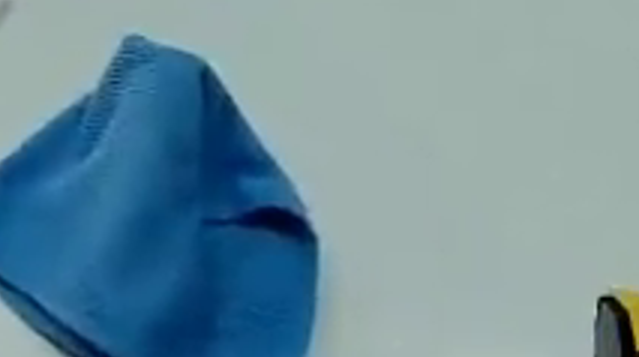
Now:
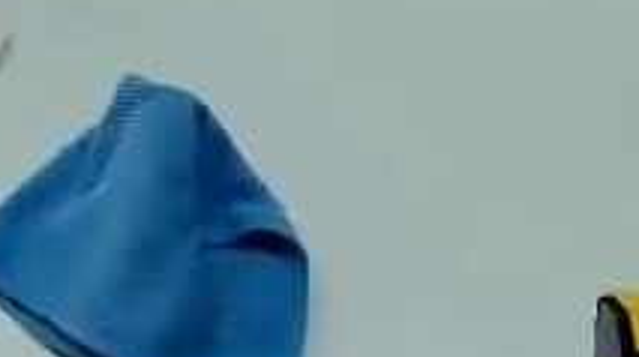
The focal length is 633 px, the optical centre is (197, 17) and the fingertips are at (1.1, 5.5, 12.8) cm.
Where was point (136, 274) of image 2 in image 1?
[133, 252]
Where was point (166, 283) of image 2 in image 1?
[165, 263]
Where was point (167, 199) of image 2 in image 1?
[169, 171]
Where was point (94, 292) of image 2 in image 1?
[87, 271]
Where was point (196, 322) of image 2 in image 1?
[195, 307]
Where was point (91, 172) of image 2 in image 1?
[87, 138]
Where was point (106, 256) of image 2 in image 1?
[101, 231]
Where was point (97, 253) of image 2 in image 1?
[92, 228]
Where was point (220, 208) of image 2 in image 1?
[225, 182]
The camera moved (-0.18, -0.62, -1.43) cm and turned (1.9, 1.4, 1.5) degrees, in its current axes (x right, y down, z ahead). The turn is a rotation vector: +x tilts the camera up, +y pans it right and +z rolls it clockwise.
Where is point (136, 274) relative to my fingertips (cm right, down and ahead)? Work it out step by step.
In image 1: (133, 252)
Lens distortion: noticeable, but triangulation still works here
Corrected for the turn = (133, 252) rotated by (-1.9, -1.4, -1.5) degrees = (123, 279)
Shift in x = 123 - 136 = -13 px
Pixels from centre = 123 - 197 = -74 px
Depth = (focal length · move right - pixels from centre · move ahead) / shift = (633 · (-0.18) - (-74) · (-1.43)) / (-13) = (-113.94 - 105.82) / (-13) = -219.76 / (-13) = 16.9 cm
Right of the camera ≈ -1.7 cm
Down from the camera ≈ 7.3 cm
Offset = (right, down, depth) - fingertips = (-1.7, 7.3, 16.9) - (1.1, 5.5, 12.8) = (-2.8, 1.8, 4.1) cm
Is that point where the fingertips would close? no
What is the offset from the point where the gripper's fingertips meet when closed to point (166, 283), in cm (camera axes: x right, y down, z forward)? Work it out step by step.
In image 1: (165, 263)
Lens distortion: too large to triangulate
Depth ≈ 17.2 cm
Right of the camera ≈ -0.9 cm
Down from the camera ≈ 7.7 cm
Offset = (right, down, depth) - fingertips = (-0.9, 7.7, 17.2) - (1.1, 5.5, 12.8) = (-2.0, 2.2, 4.4) cm
Is that point where the fingertips would close? no
